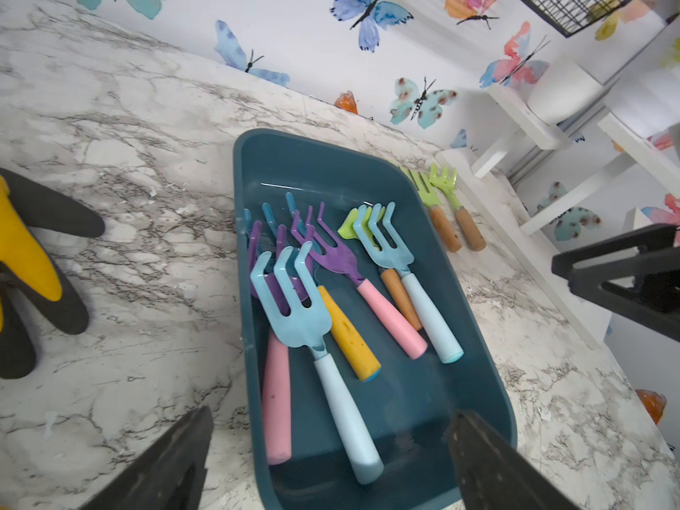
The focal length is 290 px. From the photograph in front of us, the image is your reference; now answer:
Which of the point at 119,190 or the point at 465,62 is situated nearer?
the point at 119,190

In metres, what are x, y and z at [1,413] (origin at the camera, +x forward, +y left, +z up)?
(0.171, 0.215, -0.094)

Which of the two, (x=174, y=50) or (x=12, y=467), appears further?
(x=174, y=50)

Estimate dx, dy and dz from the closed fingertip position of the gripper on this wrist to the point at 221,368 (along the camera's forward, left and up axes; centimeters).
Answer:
(14.9, 10.0, -4.0)

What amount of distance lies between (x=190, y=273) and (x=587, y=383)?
0.616 metres

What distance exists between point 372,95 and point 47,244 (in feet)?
1.880

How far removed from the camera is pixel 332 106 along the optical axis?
1.867 feet

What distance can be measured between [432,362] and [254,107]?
43.2cm

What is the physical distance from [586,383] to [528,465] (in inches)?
22.27

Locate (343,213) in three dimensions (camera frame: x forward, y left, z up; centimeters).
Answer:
(41.1, -0.4, 5.5)

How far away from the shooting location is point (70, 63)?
1.088 feet

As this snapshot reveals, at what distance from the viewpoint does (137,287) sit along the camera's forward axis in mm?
244

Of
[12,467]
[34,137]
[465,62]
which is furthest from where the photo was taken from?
[465,62]

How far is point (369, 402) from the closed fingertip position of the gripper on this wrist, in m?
0.214

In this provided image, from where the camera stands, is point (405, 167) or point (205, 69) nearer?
point (205, 69)

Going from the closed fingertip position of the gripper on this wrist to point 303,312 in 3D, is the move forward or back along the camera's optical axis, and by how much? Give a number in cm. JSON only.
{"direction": "forward", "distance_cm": 17.9}

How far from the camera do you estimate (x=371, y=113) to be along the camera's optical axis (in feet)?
2.086

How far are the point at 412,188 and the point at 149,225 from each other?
32.0 cm

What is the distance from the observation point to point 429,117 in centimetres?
67.5

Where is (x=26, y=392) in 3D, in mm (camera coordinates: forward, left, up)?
(180, 209, -86)

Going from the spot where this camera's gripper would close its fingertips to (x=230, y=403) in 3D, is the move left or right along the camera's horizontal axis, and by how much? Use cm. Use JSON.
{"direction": "left", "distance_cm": 8.8}

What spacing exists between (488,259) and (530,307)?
10.3cm

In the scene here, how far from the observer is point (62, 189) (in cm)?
25.6

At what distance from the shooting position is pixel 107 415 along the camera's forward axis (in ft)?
0.636

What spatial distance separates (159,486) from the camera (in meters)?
0.067

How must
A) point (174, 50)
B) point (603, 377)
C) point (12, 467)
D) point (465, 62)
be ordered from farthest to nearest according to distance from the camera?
point (465, 62), point (603, 377), point (174, 50), point (12, 467)

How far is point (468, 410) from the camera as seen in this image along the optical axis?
1.000 ft
